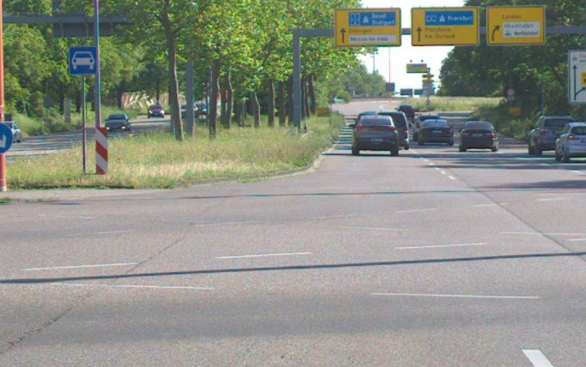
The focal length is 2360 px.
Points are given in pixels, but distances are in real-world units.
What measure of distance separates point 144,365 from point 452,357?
2032mm

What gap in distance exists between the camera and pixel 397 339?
16460mm

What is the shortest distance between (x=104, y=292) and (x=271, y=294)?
1.46m

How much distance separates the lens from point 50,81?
43419mm

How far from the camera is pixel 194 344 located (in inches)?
628

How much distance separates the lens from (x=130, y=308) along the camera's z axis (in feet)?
61.9

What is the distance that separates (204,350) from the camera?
1559cm

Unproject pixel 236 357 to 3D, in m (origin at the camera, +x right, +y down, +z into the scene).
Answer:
(-0.36, 1.11, 15.16)

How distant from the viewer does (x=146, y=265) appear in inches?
961

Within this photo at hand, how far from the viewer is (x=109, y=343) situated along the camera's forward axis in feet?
52.7

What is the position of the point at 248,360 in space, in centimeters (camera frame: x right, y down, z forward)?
(-28, 112, 1503)

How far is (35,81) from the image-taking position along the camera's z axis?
44001 millimetres

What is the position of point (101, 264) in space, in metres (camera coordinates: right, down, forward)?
(-1.99, 0.84, 24.44)

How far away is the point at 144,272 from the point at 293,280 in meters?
1.86

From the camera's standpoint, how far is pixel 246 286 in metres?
21.2
